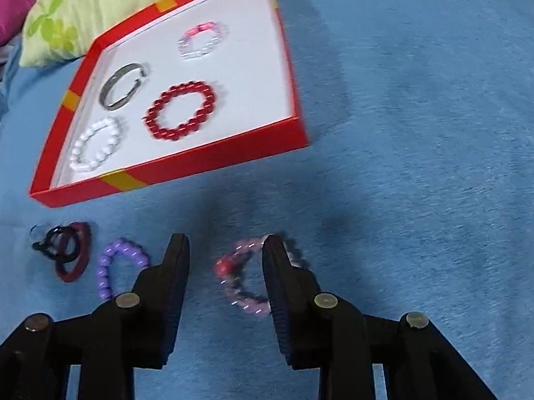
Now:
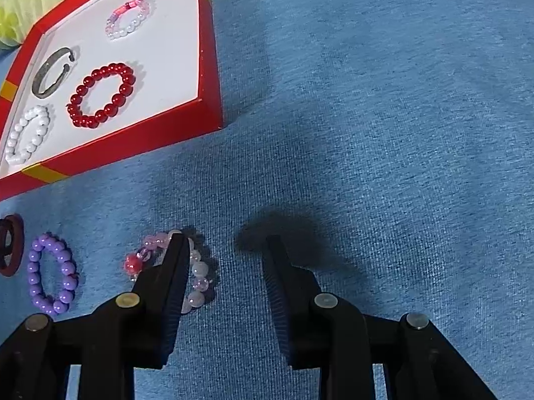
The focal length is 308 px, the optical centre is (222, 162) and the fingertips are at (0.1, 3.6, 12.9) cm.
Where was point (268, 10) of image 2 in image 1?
[338, 41]
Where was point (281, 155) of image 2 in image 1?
[364, 169]
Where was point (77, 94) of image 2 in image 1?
[154, 108]
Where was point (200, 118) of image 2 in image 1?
[289, 136]
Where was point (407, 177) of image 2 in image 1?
[467, 188]
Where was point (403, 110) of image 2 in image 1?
[460, 133]
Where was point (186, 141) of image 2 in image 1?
[275, 155]
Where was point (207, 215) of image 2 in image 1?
[299, 221]
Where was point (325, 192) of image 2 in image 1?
[402, 201]
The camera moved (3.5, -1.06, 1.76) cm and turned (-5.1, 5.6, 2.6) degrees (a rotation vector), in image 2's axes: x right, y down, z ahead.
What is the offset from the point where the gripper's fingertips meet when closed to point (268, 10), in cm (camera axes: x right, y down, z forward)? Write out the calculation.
Match in image 1: (338, 41)
Lens distortion: too large to triangulate
Depth by eye ≈ 20.7 cm
Right of the camera ≈ 3.4 cm
Down from the camera ≈ -11.3 cm
From the fingertips = (right, down, depth) - fingertips = (3.4, -11.3, 20.7) - (0.1, 3.6, 12.9) = (3.3, -14.9, 7.8) cm
Between the fingers? no
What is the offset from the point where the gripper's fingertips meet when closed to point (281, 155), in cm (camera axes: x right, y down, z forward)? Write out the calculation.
Match in image 1: (364, 169)
Lens distortion: too large to triangulate
Depth by eye ≈ 15.5 cm
Right of the camera = (x - centre x) × depth / focal length = (281 - 222) × 15.5 / 308 = 3.0 cm
Down from the camera = (y - centre y) × depth / focal length = (155 - 162) × 15.5 / 308 = -0.4 cm
From the fingertips = (right, down, depth) - fingertips = (3.0, -0.4, 15.5) - (0.1, 3.6, 12.9) = (2.9, -4.0, 2.6) cm
Between the fingers? no
